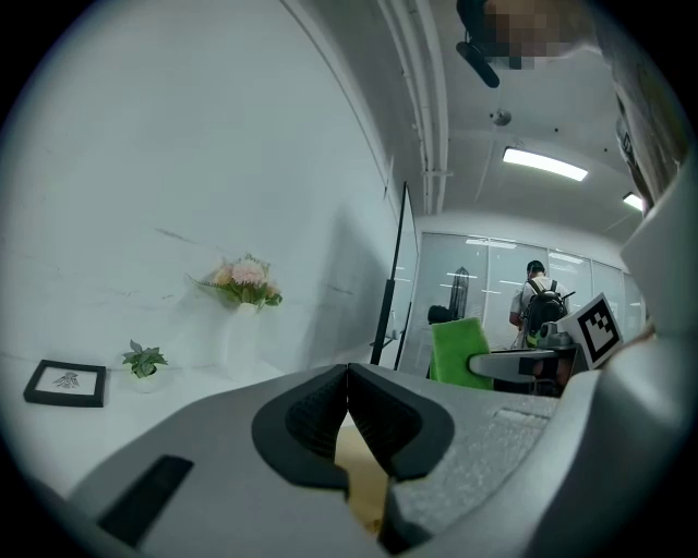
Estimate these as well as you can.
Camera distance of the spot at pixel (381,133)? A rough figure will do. About 136 cm.
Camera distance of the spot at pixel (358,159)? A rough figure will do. About 96 cm.
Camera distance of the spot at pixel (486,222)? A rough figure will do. About 240 cm.
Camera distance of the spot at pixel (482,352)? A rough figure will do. About 17 cm.
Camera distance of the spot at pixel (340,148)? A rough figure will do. About 76 cm.
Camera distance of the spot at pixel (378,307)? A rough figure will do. About 176 cm.
